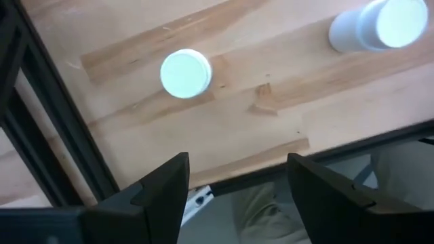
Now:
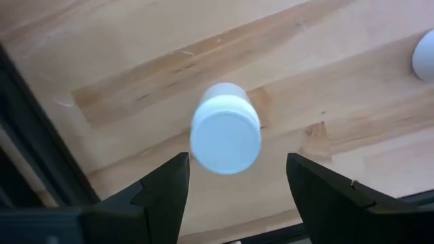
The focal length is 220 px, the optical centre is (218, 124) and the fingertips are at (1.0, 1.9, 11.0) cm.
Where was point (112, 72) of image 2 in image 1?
[111, 41]
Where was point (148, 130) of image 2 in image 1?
[137, 87]
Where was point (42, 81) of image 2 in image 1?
[58, 48]
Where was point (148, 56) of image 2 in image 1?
[139, 30]
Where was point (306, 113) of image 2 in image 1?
[255, 76]
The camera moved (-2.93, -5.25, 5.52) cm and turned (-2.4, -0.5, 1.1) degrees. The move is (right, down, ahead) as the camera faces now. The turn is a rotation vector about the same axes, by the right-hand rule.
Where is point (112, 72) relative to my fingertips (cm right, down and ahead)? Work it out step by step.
Same point in image 1: (111, 41)
Lens distortion: small
Corrected for the turn = (111, 41) rotated by (2.4, 0.5, -1.1) degrees = (110, 33)
Shift in y = 33 - 72 = -39 px
Pixels from centre = 33 - 124 = -91 px
Depth = (focal length * move down - pixels from centre * move ahead) / shift = (220 * (-5.25) - (-91) * 5.52) / (-39) = (-1155 - (-502.32)) / (-39) = -652.68 / (-39) = 16.7 cm
Right of the camera ~ -8.2 cm
Down from the camera ~ -4.0 cm
Offset = (right, down, depth) - fingertips = (-8.2, -4.0, 16.7) - (1.0, 1.9, 11.0) = (-9.2, -5.9, 5.7) cm
Is that point where the fingertips would close? no
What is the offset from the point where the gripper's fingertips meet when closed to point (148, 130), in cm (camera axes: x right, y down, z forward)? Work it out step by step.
Same point in image 1: (137, 87)
Lens distortion: small
Corrected for the turn = (137, 87) rotated by (2.4, 0.5, -1.1) degrees = (138, 79)
Shift in y = 79 - 130 = -51 px
Pixels from centre = 79 - 124 = -45 px
Depth = (focal length * move down - pixels from centre * move ahead) / shift = (220 * (-5.25) - (-45) * 5.52) / (-51) = (-1155 - (-248.4)) / (-51) = -906.6 / (-51) = 17.8 cm
Right of the camera = (x - centre x) * depth / focal length = (148 - 218) * 17.8 / 220 = -5.7 cm
Down from the camera = (y - centre y) * depth / focal length = (130 - 124) * 17.8 / 220 = 0.5 cm
Offset = (right, down, depth) - fingertips = (-5.7, 0.5, 17.8) - (1.0, 1.9, 11.0) = (-6.7, -1.4, 6.8) cm
Is that point where the fingertips would close? no
